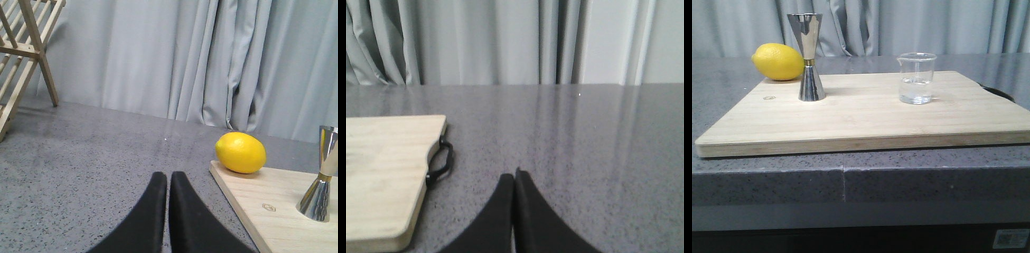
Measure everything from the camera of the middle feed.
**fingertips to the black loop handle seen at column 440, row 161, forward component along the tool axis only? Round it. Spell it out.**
eight inches

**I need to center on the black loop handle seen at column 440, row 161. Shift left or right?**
left

